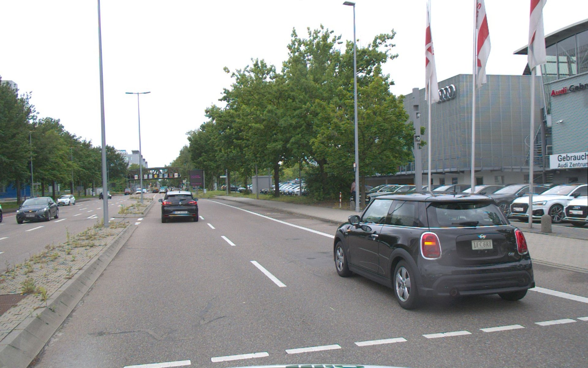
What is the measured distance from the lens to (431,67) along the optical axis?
67.7ft

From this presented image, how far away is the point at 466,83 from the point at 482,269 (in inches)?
1911

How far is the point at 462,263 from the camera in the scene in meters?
5.49

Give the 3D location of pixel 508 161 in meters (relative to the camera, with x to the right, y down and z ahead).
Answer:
(21.90, -1.98, 51.62)

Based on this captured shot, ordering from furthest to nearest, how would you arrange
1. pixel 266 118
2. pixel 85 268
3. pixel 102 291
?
pixel 266 118
pixel 85 268
pixel 102 291

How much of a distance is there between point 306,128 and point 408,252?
28857 mm

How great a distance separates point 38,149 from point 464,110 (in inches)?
2429

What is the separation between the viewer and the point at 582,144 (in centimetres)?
3570

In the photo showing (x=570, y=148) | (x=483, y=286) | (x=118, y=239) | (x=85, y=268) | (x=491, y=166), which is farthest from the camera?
(x=491, y=166)

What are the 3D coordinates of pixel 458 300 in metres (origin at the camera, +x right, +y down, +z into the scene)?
(1.73, 1.24, 5.38)

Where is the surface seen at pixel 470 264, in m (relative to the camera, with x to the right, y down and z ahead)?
(1.93, 0.89, 5.56)

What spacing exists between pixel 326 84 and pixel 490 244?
1176 inches

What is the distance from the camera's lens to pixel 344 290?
24.6ft

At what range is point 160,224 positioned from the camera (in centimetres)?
2334

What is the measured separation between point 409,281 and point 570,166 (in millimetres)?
34522

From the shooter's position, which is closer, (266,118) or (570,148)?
(266,118)

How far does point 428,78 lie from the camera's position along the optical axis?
67.8ft

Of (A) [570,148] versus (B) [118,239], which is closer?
(B) [118,239]

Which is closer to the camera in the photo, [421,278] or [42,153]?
[421,278]

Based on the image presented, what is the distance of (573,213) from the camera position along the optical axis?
15.9 metres

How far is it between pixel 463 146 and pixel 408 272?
155ft

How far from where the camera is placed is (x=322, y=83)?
34670 millimetres

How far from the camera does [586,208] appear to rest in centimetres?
1544
